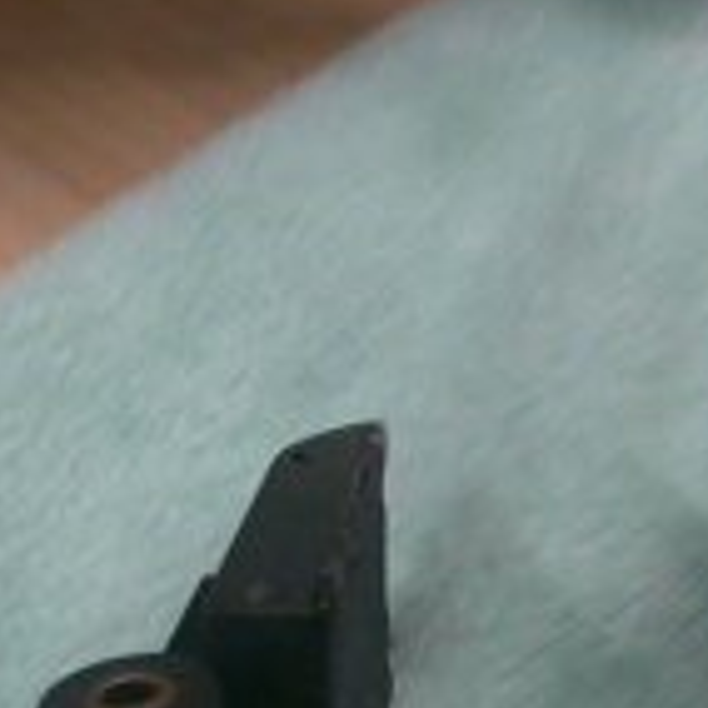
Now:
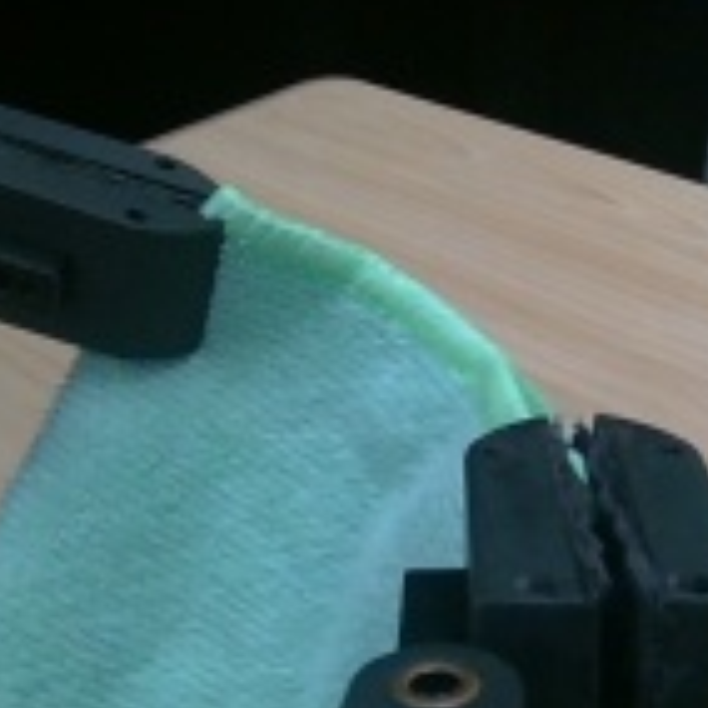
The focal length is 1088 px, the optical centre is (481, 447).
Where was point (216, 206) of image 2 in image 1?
moved
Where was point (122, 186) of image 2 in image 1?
moved
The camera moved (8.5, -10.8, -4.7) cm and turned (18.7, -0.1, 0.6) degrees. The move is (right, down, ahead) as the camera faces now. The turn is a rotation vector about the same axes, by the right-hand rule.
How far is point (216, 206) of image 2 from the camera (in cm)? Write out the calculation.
Same point in image 1: it moved, so can't triangulate
Estimated depth: about 14.9 cm
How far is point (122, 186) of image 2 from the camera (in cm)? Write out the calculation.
Same point in image 1: it moved, so can't triangulate
Estimated depth: about 14.9 cm
